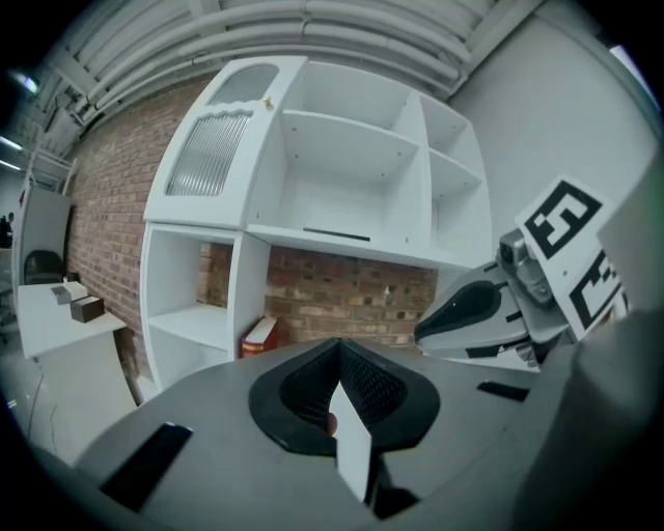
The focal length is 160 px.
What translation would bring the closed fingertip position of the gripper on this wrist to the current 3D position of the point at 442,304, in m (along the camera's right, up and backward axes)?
(0.108, 0.010, -0.036)

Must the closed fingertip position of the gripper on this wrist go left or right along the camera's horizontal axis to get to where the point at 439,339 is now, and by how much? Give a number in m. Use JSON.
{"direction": "right", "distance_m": 0.087}

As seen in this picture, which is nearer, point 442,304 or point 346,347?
point 346,347

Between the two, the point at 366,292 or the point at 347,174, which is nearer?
the point at 347,174

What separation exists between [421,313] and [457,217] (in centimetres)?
46.1

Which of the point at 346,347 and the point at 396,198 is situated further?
the point at 396,198

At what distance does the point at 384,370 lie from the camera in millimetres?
61

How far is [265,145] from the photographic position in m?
0.28

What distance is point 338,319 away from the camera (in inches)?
24.36

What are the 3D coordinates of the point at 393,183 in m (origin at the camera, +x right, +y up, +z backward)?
(0.211, 0.289, -0.499)

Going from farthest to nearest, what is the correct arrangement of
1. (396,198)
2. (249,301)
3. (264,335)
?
(396,198), (249,301), (264,335)

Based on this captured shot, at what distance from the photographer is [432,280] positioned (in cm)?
68.4

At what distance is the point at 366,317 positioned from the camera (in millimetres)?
636

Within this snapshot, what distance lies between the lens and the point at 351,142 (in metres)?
0.39

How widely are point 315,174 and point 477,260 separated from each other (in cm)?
62.2

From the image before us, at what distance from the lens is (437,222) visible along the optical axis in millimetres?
620

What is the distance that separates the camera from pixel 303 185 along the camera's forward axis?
0.54 meters

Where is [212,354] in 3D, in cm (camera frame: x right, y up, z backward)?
(-47.2, -34.9, -46.3)

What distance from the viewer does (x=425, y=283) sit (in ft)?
2.23

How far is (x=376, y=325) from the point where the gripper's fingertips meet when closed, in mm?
599

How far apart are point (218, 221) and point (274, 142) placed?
0.25 metres

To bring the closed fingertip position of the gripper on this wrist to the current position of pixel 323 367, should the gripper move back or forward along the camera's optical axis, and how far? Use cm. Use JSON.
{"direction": "back", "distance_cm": 2.4}

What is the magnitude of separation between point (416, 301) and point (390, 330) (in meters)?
0.18

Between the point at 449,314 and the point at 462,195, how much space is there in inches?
23.79

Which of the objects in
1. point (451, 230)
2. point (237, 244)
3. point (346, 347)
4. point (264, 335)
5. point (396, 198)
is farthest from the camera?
point (451, 230)

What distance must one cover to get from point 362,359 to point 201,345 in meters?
0.71

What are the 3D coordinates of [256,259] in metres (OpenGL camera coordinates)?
(-0.203, 0.012, -0.384)
